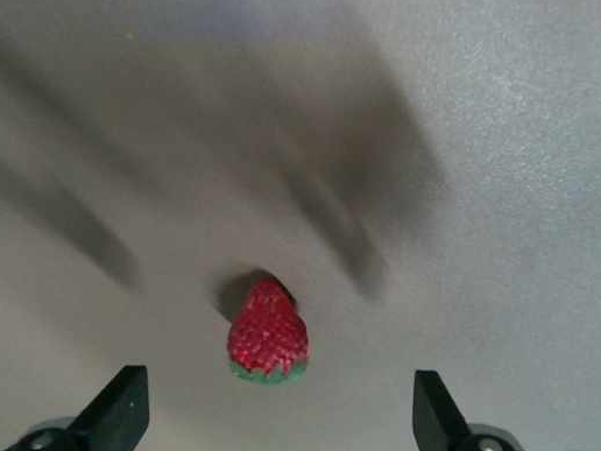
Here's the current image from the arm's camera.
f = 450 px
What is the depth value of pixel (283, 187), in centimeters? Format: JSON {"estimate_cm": 14.9}
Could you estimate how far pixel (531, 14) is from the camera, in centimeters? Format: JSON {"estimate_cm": 11.4}
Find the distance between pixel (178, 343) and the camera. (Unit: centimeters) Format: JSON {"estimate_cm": 19.9}
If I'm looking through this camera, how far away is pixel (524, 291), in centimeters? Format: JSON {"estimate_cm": 16.9}
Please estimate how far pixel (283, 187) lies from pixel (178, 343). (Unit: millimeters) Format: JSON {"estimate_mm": 94}
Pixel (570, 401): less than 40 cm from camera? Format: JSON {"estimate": true}
